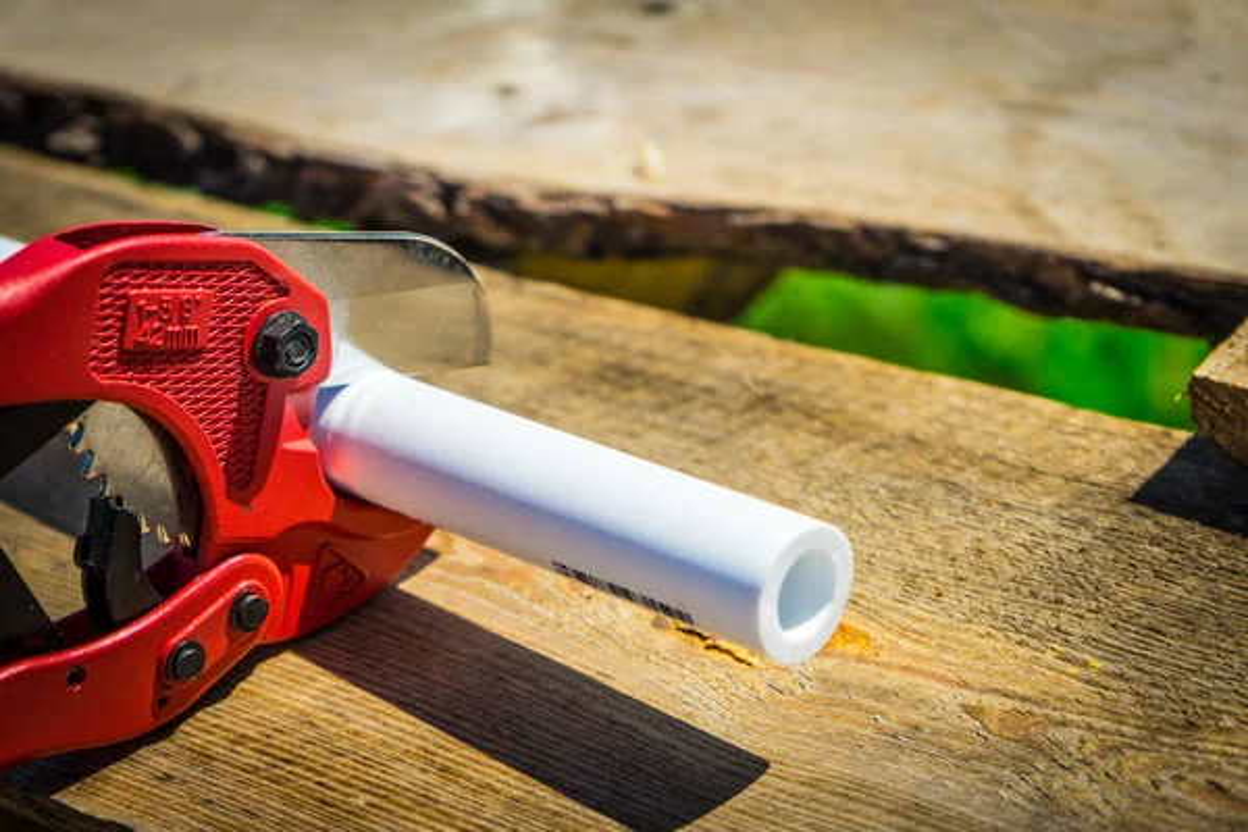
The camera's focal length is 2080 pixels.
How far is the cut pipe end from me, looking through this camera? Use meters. 0.369 m
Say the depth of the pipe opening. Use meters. 0.369 m
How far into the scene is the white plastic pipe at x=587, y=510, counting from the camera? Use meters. 0.370 m
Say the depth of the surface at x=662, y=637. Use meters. 0.413 m
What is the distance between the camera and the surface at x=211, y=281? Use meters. 0.369 m
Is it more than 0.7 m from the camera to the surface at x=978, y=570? no
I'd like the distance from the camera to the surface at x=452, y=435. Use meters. 0.390 m
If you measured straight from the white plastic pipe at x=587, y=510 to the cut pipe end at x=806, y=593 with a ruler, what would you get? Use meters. 0.041 m
